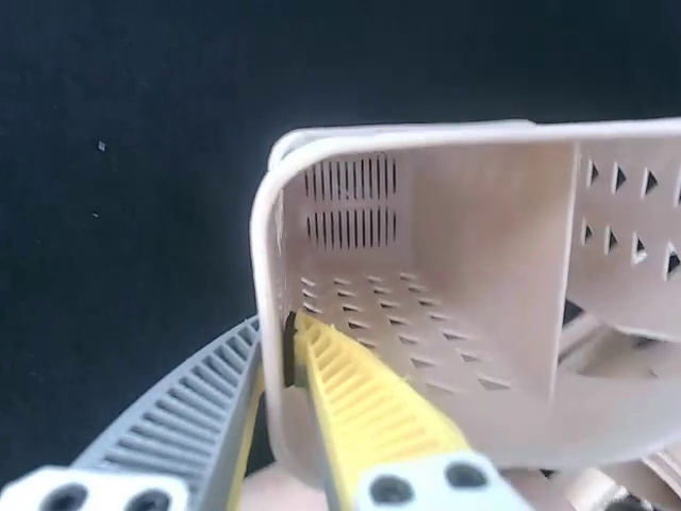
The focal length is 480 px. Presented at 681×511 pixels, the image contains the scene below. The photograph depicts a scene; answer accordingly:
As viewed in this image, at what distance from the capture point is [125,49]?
23.1 centimetres

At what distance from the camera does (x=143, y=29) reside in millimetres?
231

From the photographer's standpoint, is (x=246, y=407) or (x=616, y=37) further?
(x=616, y=37)

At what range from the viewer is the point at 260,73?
23.6 cm

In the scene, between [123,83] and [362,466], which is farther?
[123,83]

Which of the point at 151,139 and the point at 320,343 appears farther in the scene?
the point at 151,139

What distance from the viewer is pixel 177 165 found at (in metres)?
0.238

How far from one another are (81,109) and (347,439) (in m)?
0.214

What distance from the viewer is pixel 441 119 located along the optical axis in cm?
25.1

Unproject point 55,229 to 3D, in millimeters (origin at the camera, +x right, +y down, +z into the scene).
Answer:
(-132, -9, 236)

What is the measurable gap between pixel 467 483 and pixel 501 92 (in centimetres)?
22.1

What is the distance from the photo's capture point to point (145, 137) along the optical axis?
9.27 inches

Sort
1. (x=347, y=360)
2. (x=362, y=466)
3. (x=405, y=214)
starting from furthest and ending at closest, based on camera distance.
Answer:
(x=405, y=214), (x=347, y=360), (x=362, y=466)

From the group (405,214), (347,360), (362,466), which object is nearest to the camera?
(362,466)

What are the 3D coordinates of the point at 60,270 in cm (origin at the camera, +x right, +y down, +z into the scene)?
(-13.1, 1.1, 23.8)

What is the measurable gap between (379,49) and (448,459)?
0.210m

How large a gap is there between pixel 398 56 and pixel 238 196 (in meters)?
0.106

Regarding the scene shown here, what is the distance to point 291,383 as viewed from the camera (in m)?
0.119

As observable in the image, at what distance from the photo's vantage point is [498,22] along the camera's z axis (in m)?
0.249

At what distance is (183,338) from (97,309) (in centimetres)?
4.4

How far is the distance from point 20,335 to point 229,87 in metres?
0.159

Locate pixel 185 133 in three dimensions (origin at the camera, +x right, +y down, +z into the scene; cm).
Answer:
(-6.9, -5.6, 23.7)

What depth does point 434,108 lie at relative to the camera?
0.819 ft
